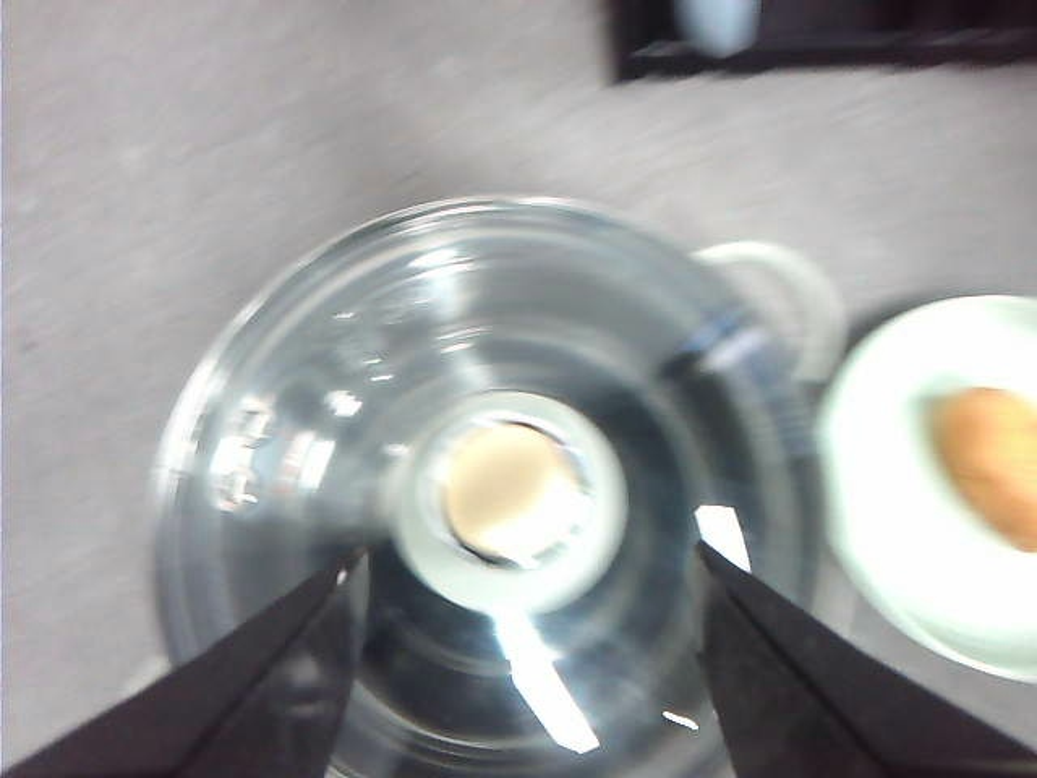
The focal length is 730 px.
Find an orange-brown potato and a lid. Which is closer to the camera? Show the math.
Orange-brown potato: pixel (984, 428), depth: about 36.9 cm
Lid: pixel (506, 396), depth: about 23.6 cm
Depths: 23.6 < 36.9
Closer to the camera: lid
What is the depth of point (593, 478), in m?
0.233
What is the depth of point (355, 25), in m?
0.478
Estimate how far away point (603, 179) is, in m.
0.456
